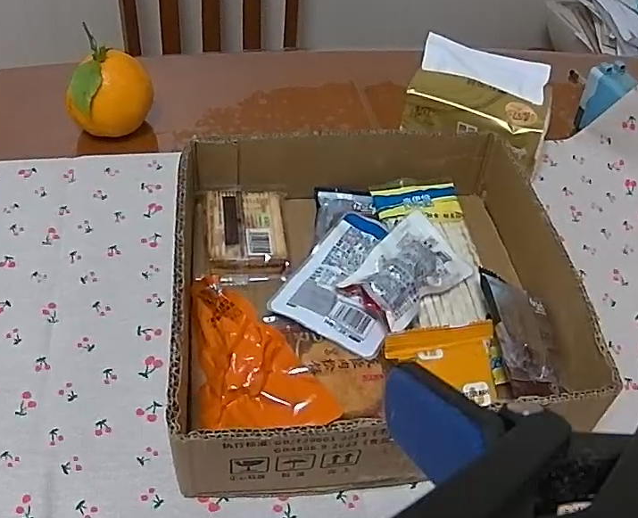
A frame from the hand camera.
Q: Farther one, pixel (454, 34) or the white cherry-print tablecloth at (18, 255)?
A: Pixel (454, 34)
Q: Distance from the white cherry-print tablecloth at (18, 255) to pixel (348, 255)? (in inches)
A: Around 10 inches
Q: What's the depth of pixel (513, 185) in this frame? (in inches)
A: Around 19 inches
